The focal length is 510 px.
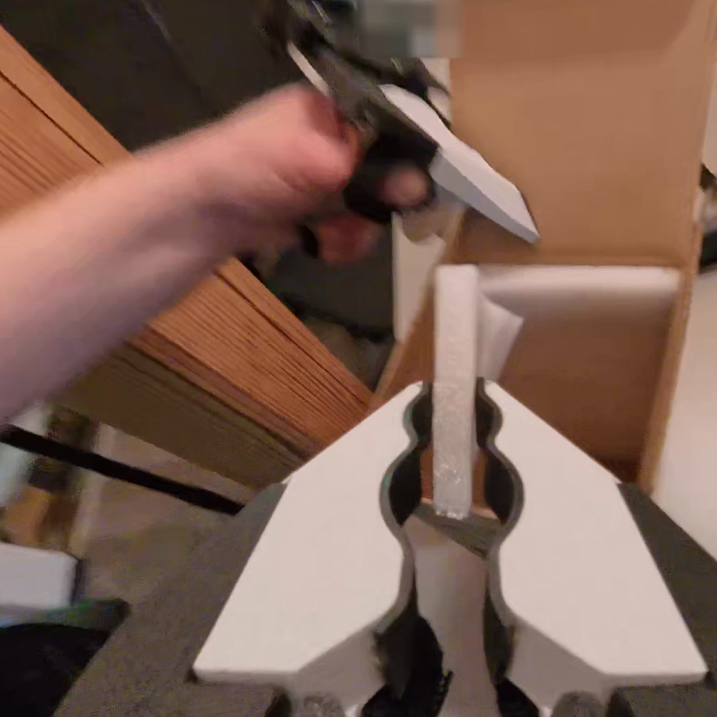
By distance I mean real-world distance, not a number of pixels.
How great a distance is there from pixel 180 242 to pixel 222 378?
10.04 inches

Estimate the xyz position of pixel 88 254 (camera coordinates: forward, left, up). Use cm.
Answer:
(30.8, 13.5, 4.9)

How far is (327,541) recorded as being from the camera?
0.080m

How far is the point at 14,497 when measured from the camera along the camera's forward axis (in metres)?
1.836

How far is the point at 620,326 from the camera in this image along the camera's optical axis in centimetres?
26.1

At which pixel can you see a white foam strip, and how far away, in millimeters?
(455, 328), 135 millimeters

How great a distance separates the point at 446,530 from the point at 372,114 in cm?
22.3

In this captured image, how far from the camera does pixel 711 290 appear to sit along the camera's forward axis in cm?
49.5

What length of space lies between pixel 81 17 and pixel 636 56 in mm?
1061

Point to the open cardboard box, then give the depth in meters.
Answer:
(586, 105), 0.240 meters

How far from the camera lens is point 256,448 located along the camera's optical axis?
673 mm

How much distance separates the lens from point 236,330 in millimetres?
593

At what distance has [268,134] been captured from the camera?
30.2cm

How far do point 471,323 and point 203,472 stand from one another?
1.771 m

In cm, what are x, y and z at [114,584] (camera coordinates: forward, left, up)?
(170.3, 75.6, -74.7)

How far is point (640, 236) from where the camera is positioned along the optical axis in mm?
241
